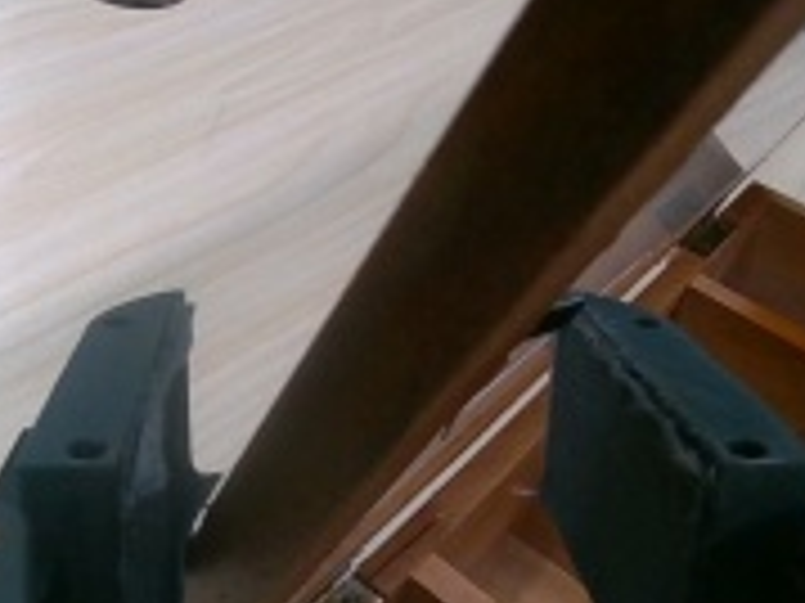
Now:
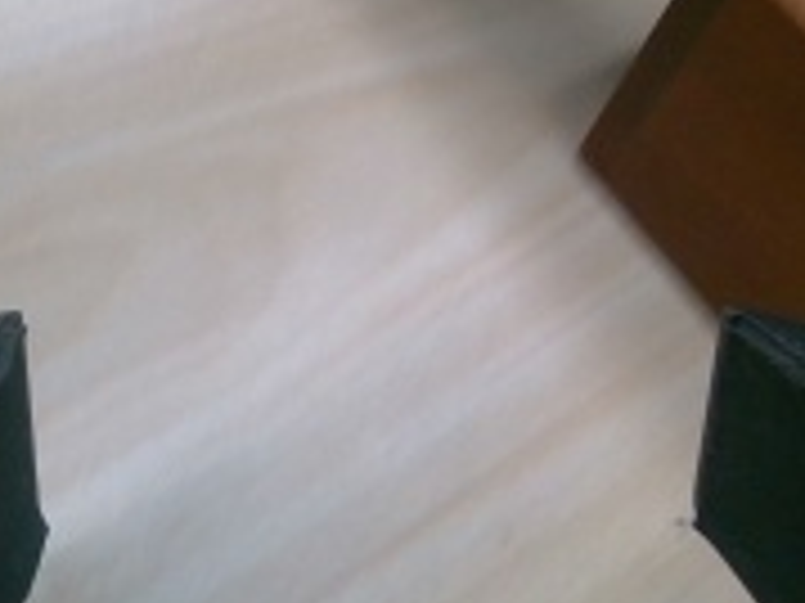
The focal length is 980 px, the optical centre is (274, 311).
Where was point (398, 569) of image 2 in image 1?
out of view
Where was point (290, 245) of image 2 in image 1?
out of view
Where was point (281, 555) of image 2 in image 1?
out of view
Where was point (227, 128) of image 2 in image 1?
out of view
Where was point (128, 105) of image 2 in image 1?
out of view
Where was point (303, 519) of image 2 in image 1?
out of view
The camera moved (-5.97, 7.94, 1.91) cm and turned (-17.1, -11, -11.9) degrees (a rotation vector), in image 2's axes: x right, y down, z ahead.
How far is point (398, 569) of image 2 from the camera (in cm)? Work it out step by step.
Match in image 1: out of view, so can't triangulate
Depth by eye ≈ 13.8 cm
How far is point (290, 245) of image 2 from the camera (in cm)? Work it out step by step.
Match in image 1: out of view, so can't triangulate
Depth by eye ≈ 16.2 cm
